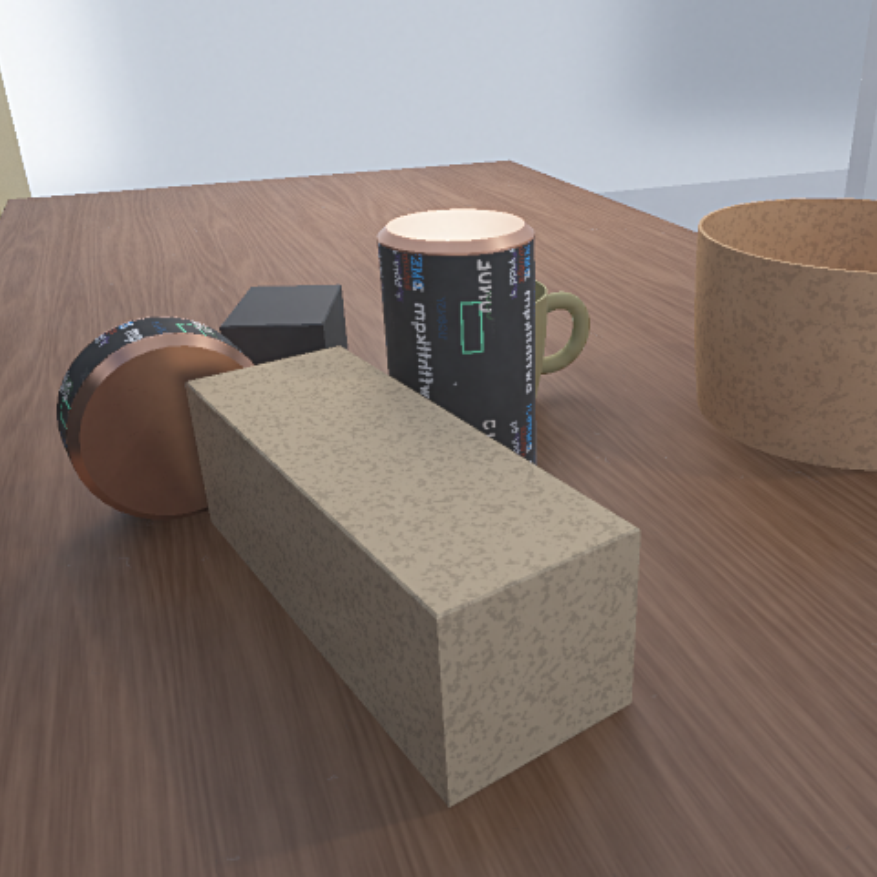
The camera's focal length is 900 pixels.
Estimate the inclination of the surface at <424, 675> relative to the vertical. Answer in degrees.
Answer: About 0°
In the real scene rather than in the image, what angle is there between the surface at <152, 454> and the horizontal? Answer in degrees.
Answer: About 90°
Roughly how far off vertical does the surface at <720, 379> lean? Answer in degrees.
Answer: About 5°
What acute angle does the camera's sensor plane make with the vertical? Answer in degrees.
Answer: About 26°
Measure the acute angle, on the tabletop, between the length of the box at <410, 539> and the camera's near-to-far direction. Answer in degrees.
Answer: About 30°
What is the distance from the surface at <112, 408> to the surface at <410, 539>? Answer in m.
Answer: About 0.17m
